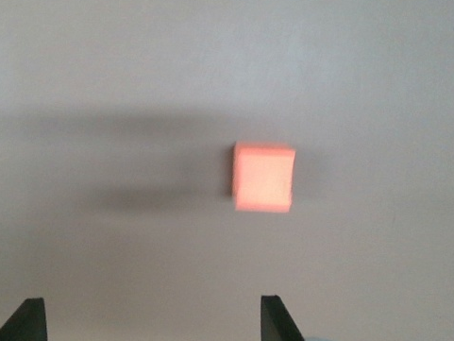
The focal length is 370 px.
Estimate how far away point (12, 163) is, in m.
0.478
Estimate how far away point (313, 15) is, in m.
0.411
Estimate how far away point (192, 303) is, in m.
0.498
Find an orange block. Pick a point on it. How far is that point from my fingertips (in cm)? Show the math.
Where the fingertips would meet: at (153, 301), depth ~ 16.4 cm
Orange block: at (262, 181), depth ~ 40.8 cm
Ahead = object depth - fingertip depth = 40.8 - 16.4 = 24.4 cm
Right of the fingertips ~ 10.6 cm
Down from the fingertips ~ -4.5 cm
Distance = sqrt(ahead**2 + right**2 + down**2) = sqrt(24.4**2 + 10.6**2 + (-4.5)**2) = 27.0 cm
